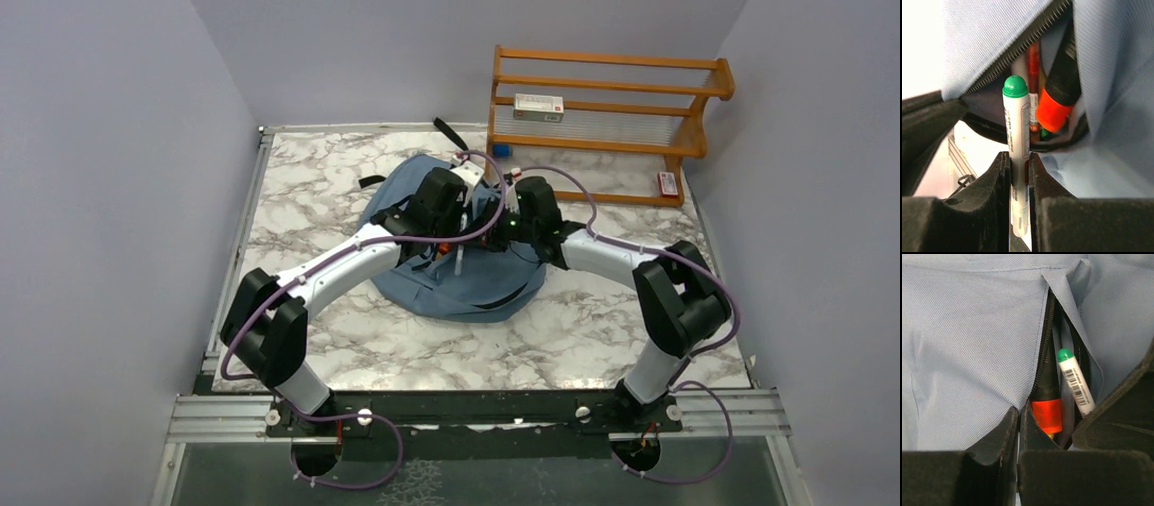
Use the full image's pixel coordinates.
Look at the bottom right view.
Looking from the camera, how much further away is the spot at (1030, 304) than the spot at (1117, 435), in cm? Answer in a sentence. The spot at (1030, 304) sits deeper in the scene than the spot at (1117, 435), by 3.0 cm.
From the camera, how far is the bag at pixel (954, 344), in cm? Answer in a sentence. The image puts the bag at pixel (954, 344) at a depth of 16.6 cm.
In this picture, how far from the camera is the spot at (1070, 354), in cm? Tell me briefly. The spot at (1070, 354) sits 15.0 cm from the camera.
